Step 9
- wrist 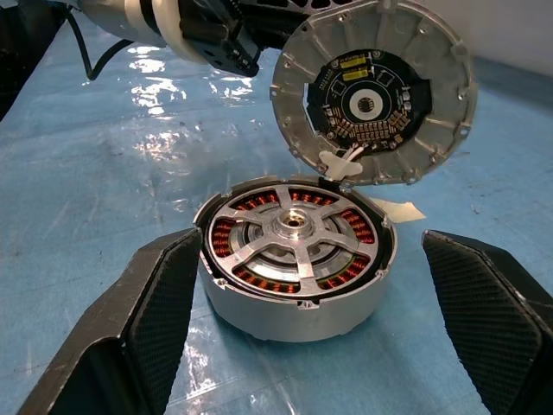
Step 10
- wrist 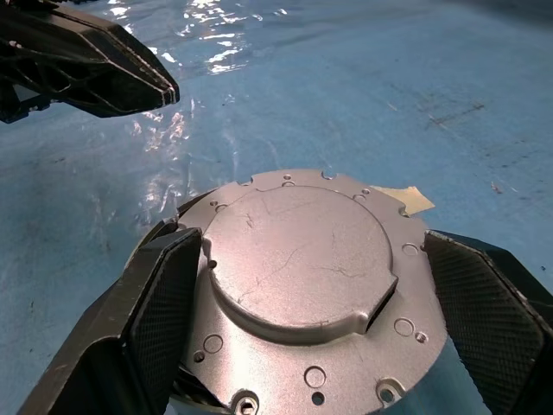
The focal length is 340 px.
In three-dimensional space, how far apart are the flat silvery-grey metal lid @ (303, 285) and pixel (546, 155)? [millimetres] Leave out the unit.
207

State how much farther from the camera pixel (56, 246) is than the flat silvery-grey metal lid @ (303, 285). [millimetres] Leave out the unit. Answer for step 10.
98

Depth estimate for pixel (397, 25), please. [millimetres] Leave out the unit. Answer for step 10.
379

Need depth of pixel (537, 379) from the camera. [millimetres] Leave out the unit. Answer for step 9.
61

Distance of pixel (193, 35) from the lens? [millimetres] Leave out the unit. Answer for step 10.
399

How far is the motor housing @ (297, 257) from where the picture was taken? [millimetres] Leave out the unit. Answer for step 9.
147

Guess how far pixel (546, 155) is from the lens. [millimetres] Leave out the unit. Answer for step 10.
205

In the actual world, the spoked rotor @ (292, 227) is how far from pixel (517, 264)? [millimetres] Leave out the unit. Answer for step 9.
95

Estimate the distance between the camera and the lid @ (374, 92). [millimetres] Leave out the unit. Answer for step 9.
156

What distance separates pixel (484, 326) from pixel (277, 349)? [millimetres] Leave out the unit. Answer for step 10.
45

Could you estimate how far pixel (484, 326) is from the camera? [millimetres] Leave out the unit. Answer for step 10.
72

